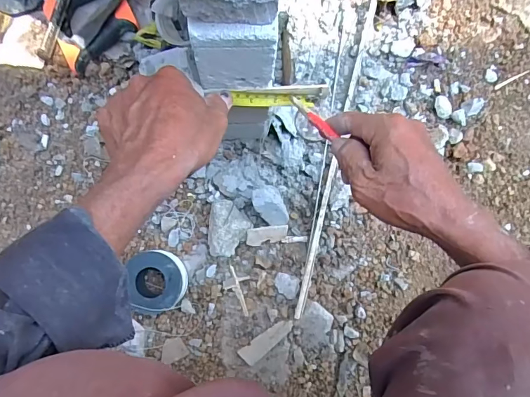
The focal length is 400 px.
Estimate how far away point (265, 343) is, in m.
0.580
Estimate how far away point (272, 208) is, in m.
0.549
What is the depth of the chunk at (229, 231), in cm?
57.7
